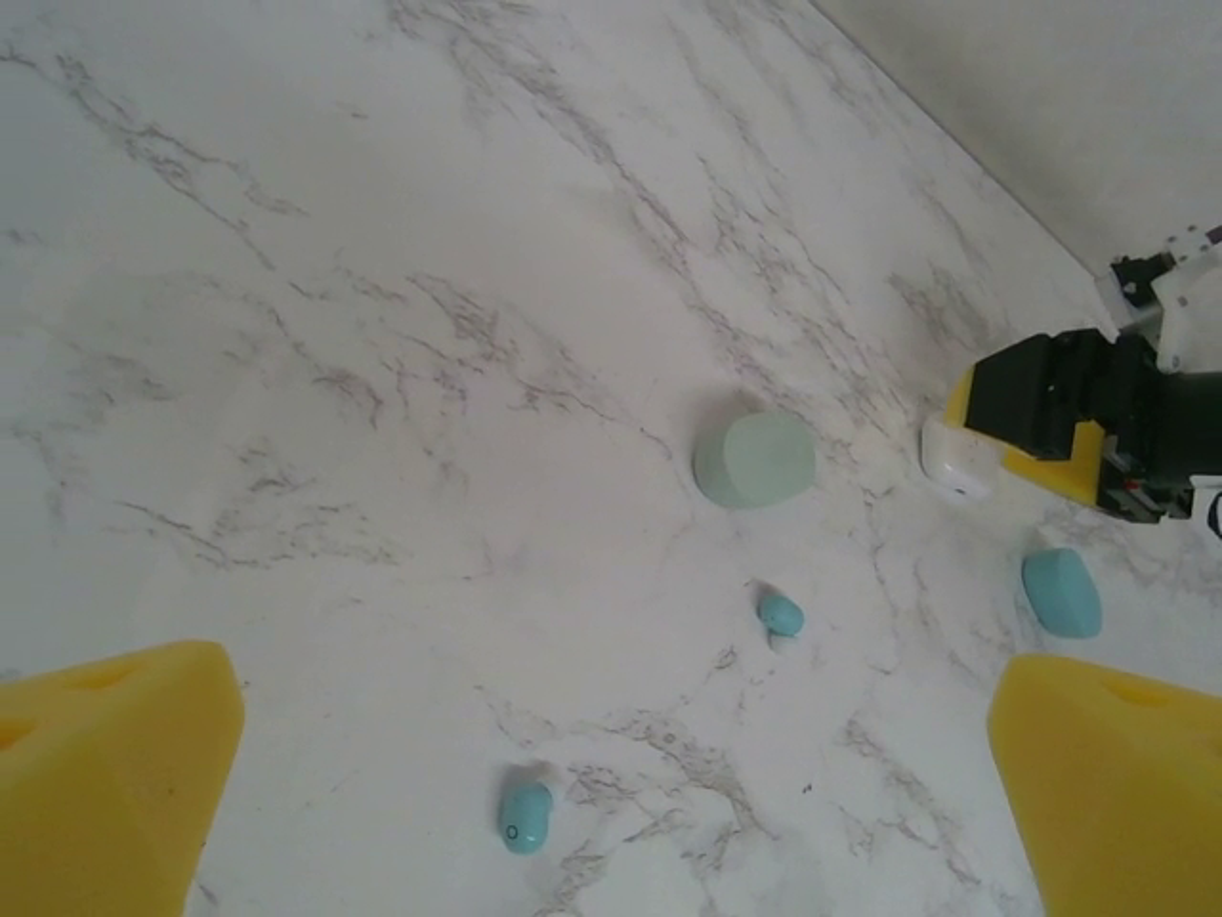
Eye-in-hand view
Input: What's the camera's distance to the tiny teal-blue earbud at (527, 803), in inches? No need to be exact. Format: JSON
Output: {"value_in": 10}
